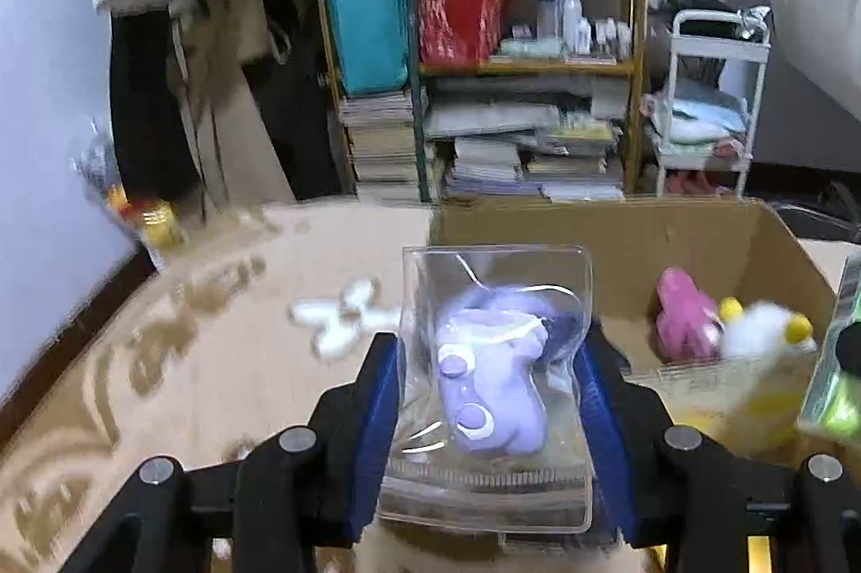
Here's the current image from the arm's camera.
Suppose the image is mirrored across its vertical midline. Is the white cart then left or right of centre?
left
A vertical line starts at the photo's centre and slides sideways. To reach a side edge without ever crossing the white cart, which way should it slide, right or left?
left
